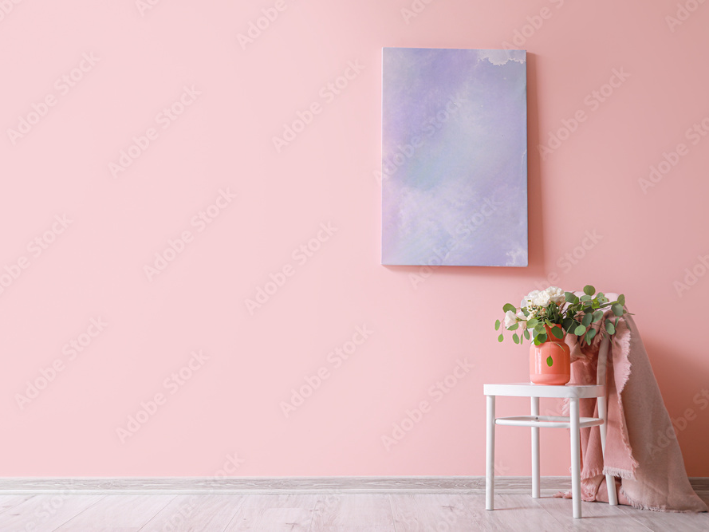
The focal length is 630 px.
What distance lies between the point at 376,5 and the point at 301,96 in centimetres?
47

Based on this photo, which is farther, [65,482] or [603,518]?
[65,482]

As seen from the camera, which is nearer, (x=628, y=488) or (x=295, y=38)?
(x=628, y=488)

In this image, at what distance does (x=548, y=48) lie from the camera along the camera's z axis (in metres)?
2.44

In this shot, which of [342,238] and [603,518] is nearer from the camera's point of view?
[603,518]

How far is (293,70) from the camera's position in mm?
2422

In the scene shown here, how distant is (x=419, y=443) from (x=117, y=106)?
1693 millimetres

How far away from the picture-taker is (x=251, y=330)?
233cm

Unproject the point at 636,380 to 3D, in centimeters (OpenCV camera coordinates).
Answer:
(92, 37, 204)

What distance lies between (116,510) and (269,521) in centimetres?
52

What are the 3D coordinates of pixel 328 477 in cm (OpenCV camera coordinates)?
(-9, 76, 227)

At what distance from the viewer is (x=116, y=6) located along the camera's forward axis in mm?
2421

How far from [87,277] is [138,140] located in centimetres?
55

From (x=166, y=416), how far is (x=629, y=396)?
1.61m

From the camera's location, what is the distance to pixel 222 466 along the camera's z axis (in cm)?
228

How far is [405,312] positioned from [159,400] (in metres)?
0.95

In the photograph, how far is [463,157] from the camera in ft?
7.78

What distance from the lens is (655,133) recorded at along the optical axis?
2423 millimetres

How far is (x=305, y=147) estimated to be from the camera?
2.40 metres

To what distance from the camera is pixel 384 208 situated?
236 centimetres

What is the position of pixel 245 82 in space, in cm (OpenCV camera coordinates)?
(-42, -70, 241)
